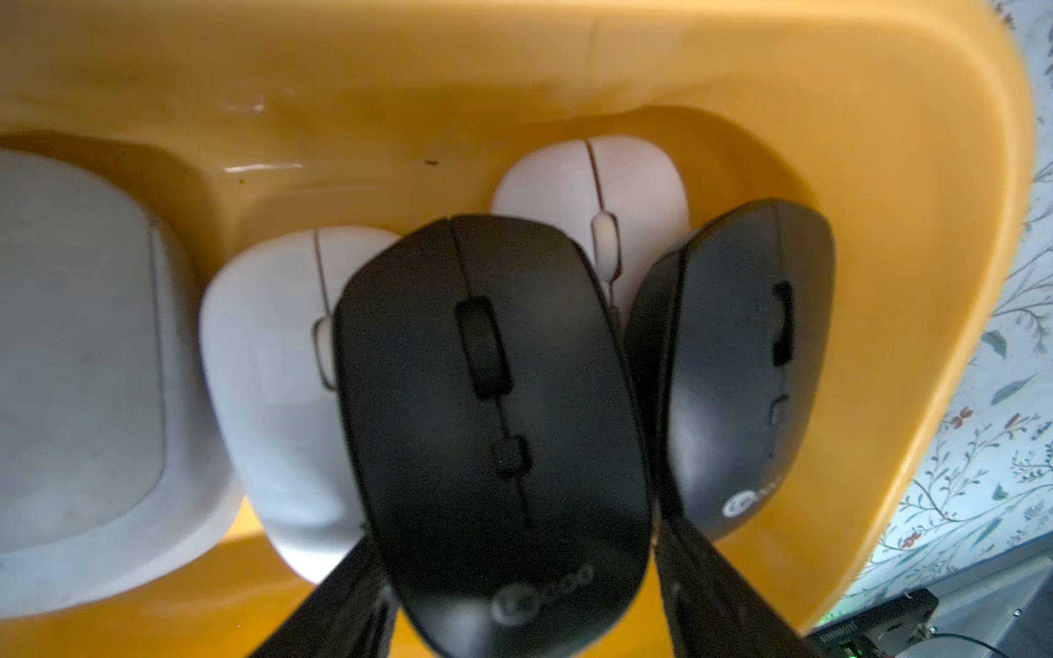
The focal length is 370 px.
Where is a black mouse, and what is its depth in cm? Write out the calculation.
Pixel: (729, 318)
Endpoints: (685, 517), (756, 202)
Size in the image = sqrt((756 - 685)^2 + (517 - 202)^2) = 323 px
Physical size: about 6.7 cm
Depth = focal length * physical size / size in the image = 370 * 6.7 / 323 = 7.7 cm
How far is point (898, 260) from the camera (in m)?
0.078
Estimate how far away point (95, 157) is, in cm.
7.5
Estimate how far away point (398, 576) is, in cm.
6.4
